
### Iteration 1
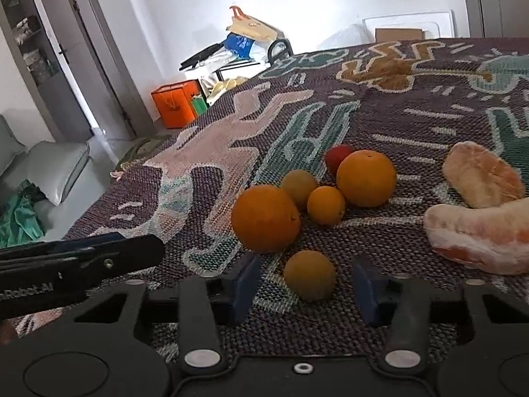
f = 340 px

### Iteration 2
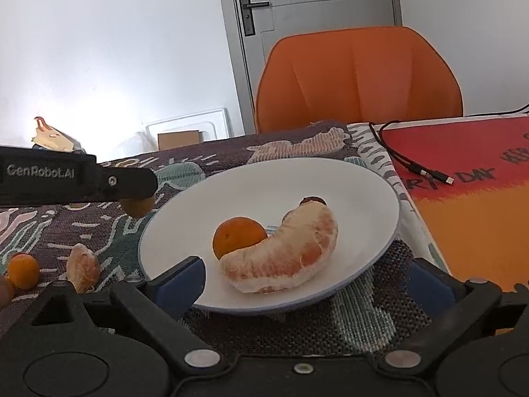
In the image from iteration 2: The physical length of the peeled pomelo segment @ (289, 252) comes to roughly 8.1 cm.
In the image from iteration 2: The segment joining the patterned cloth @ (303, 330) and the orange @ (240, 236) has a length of 8.1 cm.
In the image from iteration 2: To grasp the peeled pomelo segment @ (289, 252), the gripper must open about 4.0 cm.
